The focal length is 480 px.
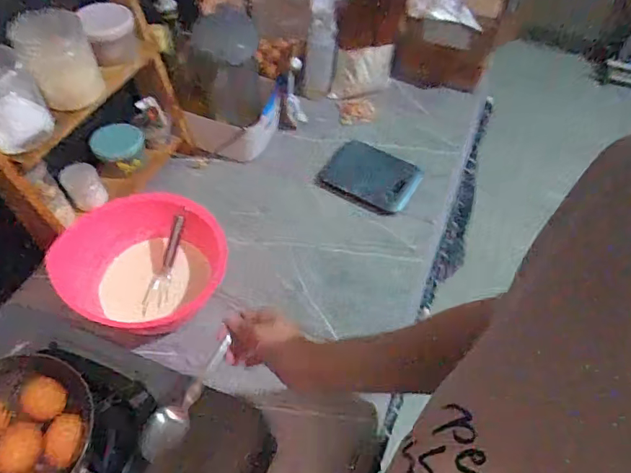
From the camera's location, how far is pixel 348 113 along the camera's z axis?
1060mm

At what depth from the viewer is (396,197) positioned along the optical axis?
3.015ft

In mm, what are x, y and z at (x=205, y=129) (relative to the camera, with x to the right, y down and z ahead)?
(-209, -203, 913)

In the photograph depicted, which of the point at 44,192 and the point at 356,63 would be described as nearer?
the point at 44,192

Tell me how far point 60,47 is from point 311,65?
509 millimetres

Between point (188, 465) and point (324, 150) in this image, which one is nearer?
point (188, 465)

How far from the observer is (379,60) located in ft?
3.363

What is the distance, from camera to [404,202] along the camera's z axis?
3.041 feet

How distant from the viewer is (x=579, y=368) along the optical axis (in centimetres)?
25.2

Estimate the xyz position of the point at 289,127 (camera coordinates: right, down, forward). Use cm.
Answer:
(-5.3, -22.3, 98.7)

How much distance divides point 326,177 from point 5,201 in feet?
1.766

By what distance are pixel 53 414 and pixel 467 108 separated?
41.55 inches

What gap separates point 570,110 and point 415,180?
41.5 centimetres

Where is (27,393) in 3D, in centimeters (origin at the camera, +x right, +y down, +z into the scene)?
(-30.1, 16.4, 50.2)

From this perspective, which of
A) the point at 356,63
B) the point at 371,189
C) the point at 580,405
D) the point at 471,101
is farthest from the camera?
the point at 471,101

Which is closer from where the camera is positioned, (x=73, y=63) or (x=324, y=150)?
(x=73, y=63)

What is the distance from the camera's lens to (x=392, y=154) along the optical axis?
960 millimetres

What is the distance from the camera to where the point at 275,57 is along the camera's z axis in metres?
0.987

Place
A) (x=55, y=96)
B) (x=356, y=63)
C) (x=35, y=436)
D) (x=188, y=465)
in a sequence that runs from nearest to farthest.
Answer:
(x=35, y=436)
(x=188, y=465)
(x=55, y=96)
(x=356, y=63)

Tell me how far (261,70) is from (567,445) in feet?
3.033

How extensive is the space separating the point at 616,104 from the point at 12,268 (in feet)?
3.984

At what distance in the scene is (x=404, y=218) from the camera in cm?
92.0

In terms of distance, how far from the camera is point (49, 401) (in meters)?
0.504
